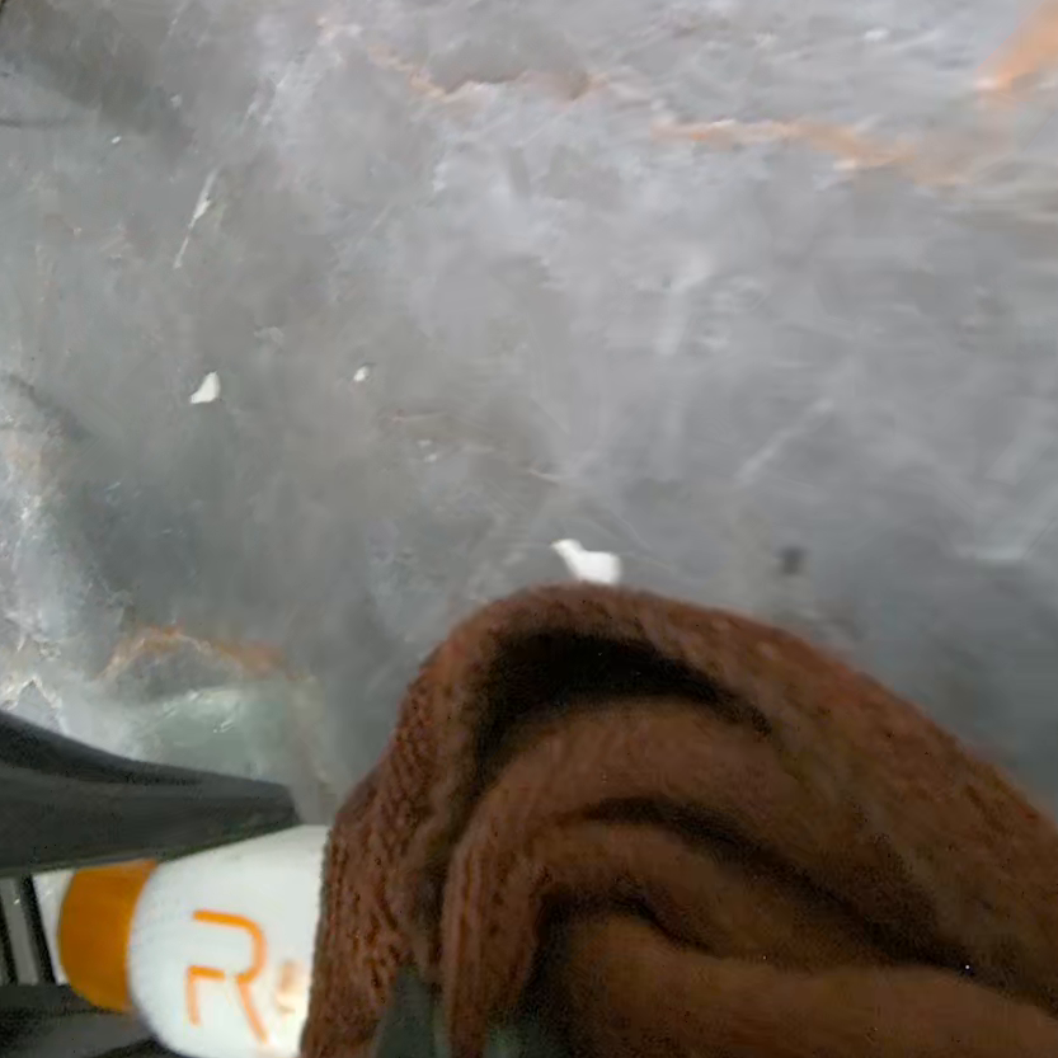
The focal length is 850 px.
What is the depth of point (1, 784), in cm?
11.3
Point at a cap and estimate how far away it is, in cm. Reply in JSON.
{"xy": [94, 924], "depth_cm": 12.3}
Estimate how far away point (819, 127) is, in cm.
11.6
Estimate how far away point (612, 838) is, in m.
0.082
